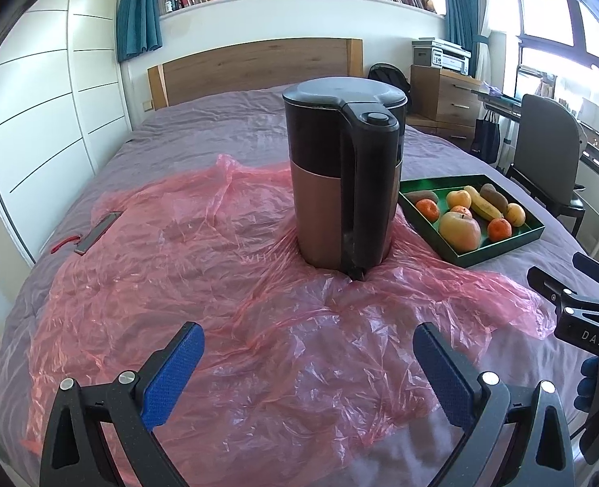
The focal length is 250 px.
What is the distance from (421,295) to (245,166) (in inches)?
19.85

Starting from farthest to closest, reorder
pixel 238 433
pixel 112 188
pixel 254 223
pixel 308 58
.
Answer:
pixel 308 58, pixel 112 188, pixel 254 223, pixel 238 433

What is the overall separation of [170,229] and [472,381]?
1.494 feet

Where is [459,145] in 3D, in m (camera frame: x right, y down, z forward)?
(1.261, -0.792, 1.561)

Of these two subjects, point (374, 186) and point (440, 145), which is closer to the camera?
point (374, 186)

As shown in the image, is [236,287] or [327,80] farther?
[236,287]

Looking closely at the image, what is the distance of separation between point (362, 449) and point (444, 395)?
0.15m

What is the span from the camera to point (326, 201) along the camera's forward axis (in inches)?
10.27

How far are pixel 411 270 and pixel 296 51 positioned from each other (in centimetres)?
173.7

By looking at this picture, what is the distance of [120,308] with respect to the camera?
280 millimetres

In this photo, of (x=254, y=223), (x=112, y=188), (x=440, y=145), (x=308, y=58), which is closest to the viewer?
(x=254, y=223)

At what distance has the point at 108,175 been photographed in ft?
2.42

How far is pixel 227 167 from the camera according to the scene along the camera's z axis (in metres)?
0.50

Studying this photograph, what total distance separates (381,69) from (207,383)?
2.03 metres

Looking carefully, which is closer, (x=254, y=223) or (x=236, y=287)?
(x=236, y=287)

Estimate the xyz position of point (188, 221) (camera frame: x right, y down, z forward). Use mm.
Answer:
(-196, -40, 408)

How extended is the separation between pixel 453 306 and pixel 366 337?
0.363ft

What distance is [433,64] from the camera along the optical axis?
4.137ft

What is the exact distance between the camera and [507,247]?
30.6 cm

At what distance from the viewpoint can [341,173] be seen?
22.9cm

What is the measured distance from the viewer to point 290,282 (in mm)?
312

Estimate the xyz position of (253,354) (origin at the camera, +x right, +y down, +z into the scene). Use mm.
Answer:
(-49, 116, 240)

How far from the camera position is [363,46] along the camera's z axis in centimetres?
138.3
